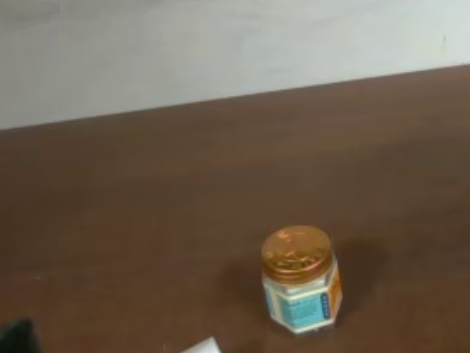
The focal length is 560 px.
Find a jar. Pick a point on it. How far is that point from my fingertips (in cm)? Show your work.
Where the fingertips would meet: pixel (311, 346), depth ≈ 9.5 cm
Jar: pixel (303, 293), depth ≈ 30.7 cm
Ahead = object depth − fingertip depth = 30.7 − 9.5 = 21.2 cm
Right of the fingertips ≈ -0.6 cm
Down from the fingertips ≈ 4.6 cm
Distance = √(ahead² + right² + down²) = √(21.2² + (-0.6)² + 4.6²) = 21.7 cm
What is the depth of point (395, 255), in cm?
37.1
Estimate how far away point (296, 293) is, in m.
0.307
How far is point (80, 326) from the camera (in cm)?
35.4
